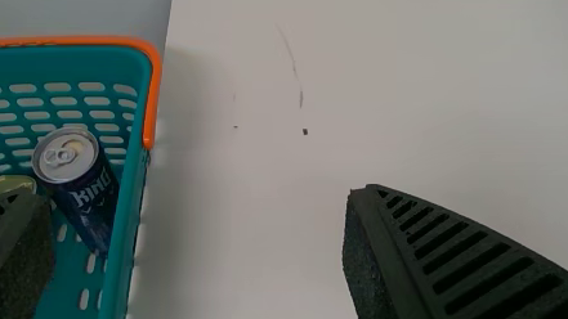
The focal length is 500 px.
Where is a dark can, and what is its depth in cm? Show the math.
Location: (84, 198)
Edge pixels: (58, 207), (110, 169)
Size in pixels = √((110 - 58)² + (207 - 169)²) = 64 px
Real size ≈ 5.4 cm
Distance from the camera = focal length × real size / size in pixels = 500 × 5.4 / 64 = 42.2 cm
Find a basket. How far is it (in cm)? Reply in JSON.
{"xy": [137, 176], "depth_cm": 33.8}
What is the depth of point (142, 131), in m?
0.349
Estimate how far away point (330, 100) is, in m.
0.433
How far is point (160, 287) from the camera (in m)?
0.354
